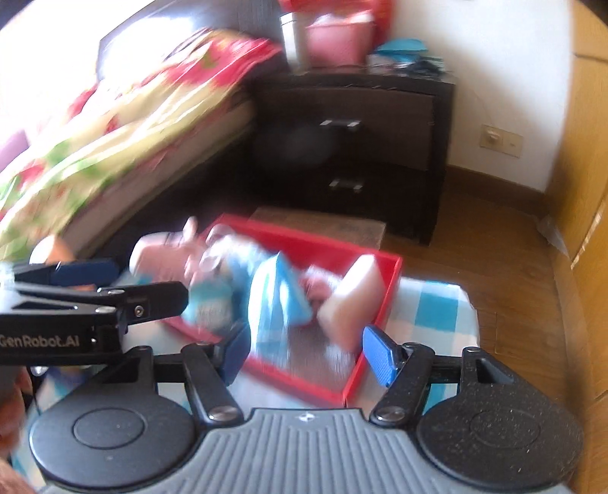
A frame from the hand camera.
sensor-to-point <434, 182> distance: 0.657 m
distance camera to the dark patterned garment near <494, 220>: Not in frame
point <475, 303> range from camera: 0.644 m
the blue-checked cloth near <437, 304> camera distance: 0.351 m
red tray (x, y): <393, 273>
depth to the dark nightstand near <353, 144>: 0.686 m
